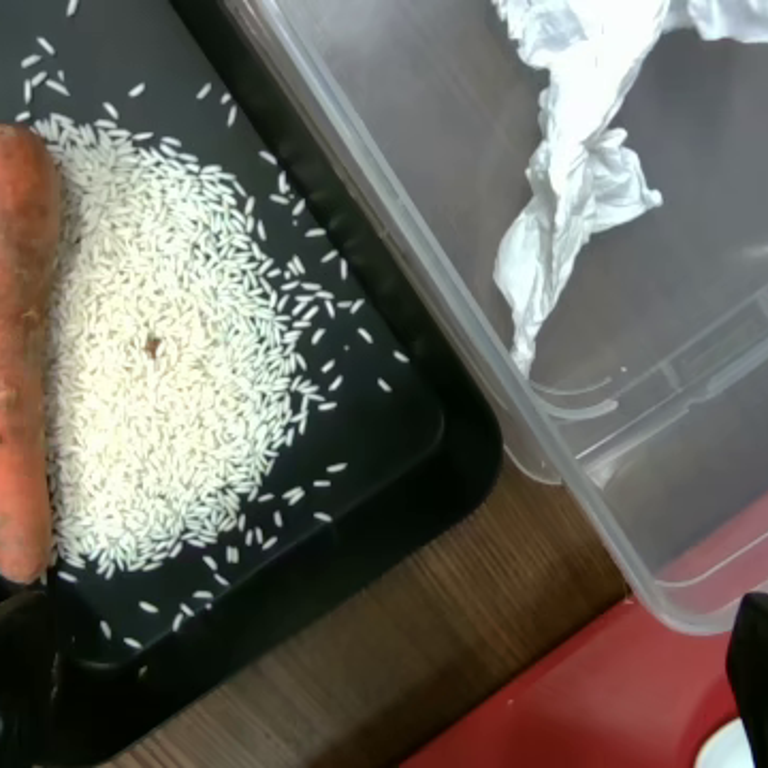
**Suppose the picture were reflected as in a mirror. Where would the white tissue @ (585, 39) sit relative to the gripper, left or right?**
Left.

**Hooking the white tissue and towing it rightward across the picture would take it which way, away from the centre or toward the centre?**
Away from the centre.

